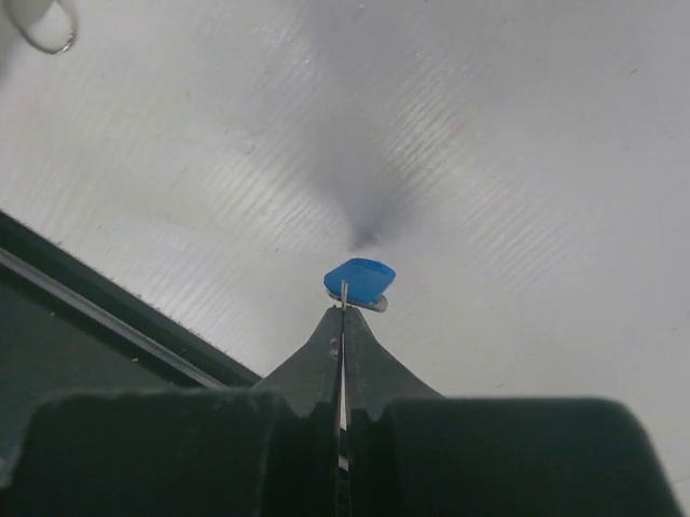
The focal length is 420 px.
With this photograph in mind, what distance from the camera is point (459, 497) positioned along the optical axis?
2.9 cm

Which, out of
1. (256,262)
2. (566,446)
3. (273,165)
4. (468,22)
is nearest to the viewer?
(566,446)

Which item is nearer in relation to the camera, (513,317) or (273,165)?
(273,165)

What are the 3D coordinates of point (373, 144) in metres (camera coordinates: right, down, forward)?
(0.012, -0.051, 0.181)

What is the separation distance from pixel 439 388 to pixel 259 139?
0.17 m

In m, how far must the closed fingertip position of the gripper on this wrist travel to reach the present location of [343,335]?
0.04

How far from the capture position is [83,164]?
186mm

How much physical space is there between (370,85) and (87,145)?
125 mm

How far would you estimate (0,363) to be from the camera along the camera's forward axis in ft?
0.77

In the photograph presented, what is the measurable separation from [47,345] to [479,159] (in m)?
0.25

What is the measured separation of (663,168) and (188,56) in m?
0.21

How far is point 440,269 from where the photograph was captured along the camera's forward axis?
8.29 inches

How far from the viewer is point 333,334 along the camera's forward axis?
0.366ft

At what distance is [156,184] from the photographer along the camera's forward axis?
0.19 meters

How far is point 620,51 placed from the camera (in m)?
0.16

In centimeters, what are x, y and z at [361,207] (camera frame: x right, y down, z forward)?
(0.7, -2.6, 19.5)

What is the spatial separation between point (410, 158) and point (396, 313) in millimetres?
83

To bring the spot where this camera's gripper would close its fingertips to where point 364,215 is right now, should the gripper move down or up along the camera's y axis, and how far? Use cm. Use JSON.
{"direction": "up", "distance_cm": 4.0}

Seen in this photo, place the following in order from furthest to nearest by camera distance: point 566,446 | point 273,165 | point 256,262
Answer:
point 256,262 > point 273,165 > point 566,446

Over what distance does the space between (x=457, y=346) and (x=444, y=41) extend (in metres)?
0.15

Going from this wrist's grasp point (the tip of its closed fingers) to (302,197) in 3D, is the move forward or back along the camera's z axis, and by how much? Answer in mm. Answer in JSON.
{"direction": "forward", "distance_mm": 43}

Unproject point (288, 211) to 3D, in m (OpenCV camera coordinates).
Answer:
(-0.027, -0.024, 0.196)

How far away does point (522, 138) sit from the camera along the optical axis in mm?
180

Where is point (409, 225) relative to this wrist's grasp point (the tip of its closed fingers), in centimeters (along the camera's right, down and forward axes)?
(3.1, -3.6, 5.0)

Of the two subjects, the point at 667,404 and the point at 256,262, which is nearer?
the point at 256,262

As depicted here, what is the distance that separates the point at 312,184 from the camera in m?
0.19

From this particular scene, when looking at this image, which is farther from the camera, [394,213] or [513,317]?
[513,317]
